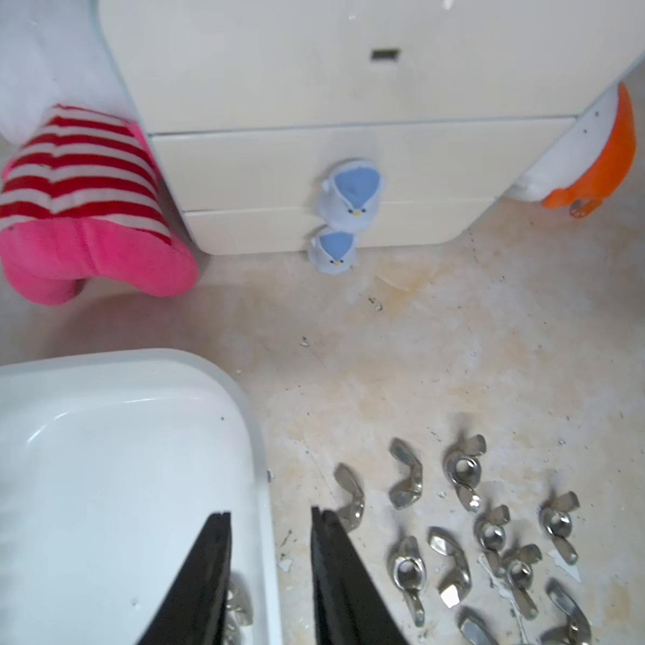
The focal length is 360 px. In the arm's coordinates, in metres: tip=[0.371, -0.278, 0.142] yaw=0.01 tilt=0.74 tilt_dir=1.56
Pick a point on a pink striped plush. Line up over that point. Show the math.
Pink striped plush: pixel (80, 224)
Going straight down, the gripper lands at: (276, 472)
Error right in the picture ≈ -0.095 m
Error up in the picture ≈ 0.113 m
Picture right, in the arm's axes = (cos(yaw), sin(yaw)) = (cos(0.01), sin(0.01)) = (1.000, 0.010)
Picture up, in the arm's axes = (-sin(yaw), cos(yaw)) = (-0.010, 1.000)
Move = error right × picture right + error up × picture up = -0.095 × (1.000, 0.010) + 0.113 × (-0.010, 1.000) = (-0.096, 0.112) m
Target = tip + move = (0.371, -0.278) + (-0.096, 0.112) = (0.275, -0.166) m
Length of the move = √((-0.096)² + 0.112²) = 0.148 m
Already lined up (within 0.02 m)? 0.148 ≥ 0.02, so no
